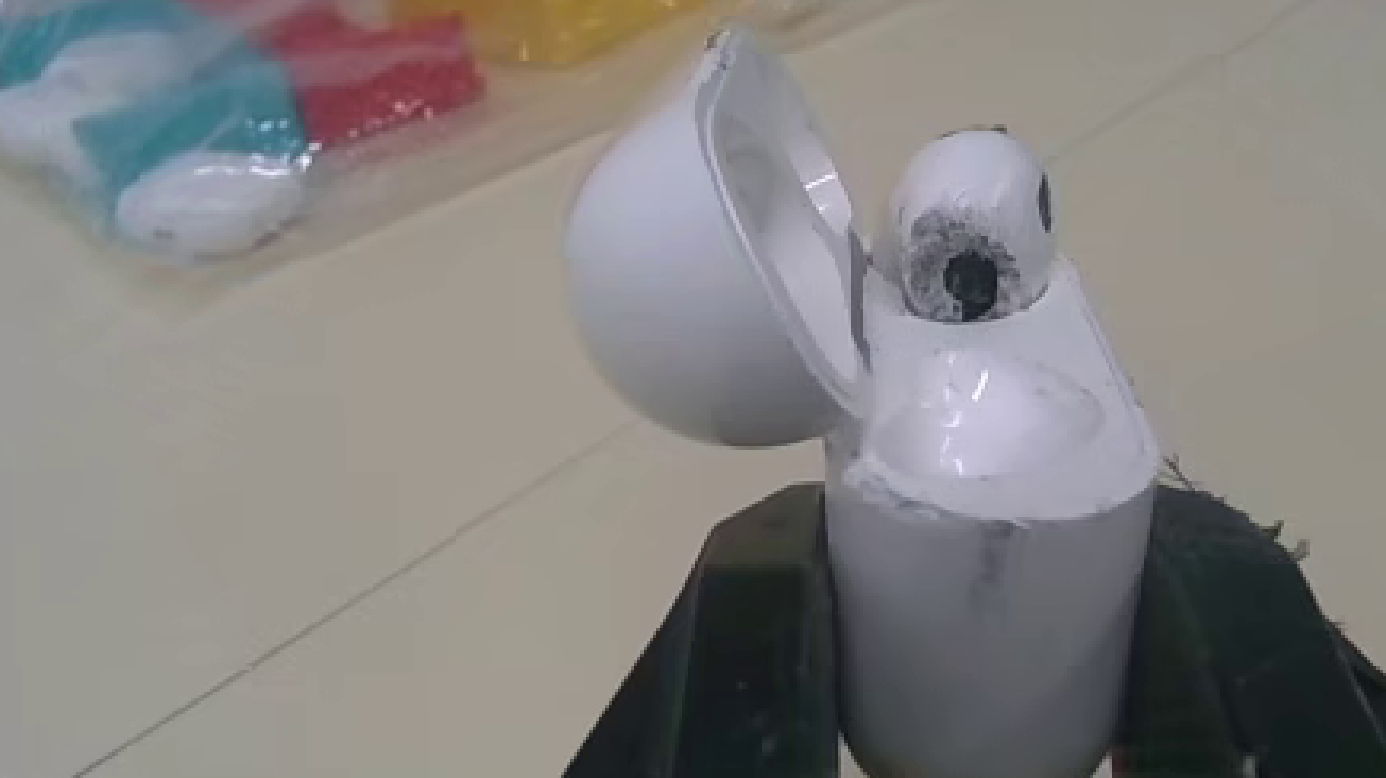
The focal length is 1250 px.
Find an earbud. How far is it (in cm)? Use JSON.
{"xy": [967, 253], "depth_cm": 7.6}
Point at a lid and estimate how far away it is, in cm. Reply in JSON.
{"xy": [712, 243], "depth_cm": 6.8}
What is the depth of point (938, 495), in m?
0.069
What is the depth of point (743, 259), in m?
0.068
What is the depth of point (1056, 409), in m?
0.072
